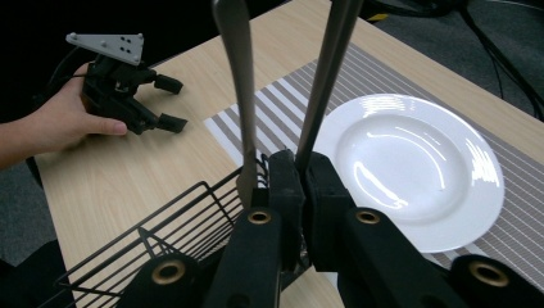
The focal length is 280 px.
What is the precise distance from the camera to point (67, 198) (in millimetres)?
369

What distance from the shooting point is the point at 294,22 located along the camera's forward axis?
1.788 feet

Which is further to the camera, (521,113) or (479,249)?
(521,113)

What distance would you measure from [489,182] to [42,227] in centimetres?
142.0

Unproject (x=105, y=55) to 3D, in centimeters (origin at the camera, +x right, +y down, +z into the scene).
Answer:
(-19.3, -11.4, 32.3)

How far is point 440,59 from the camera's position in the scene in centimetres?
135.7

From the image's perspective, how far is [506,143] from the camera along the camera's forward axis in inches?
14.43

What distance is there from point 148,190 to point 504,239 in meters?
0.424

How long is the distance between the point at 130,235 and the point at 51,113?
0.599ft

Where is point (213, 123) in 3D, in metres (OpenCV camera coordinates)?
(-0.087, -0.045, 0.421)

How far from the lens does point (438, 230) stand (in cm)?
28.4

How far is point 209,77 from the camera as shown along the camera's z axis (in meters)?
0.477

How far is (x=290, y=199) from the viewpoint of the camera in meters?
0.074

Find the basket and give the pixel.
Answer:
(161, 238)

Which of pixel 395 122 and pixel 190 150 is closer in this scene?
pixel 395 122

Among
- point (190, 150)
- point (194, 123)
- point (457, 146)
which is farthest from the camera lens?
point (194, 123)

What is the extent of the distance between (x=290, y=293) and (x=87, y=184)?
30.3 centimetres

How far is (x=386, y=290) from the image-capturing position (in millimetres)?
49
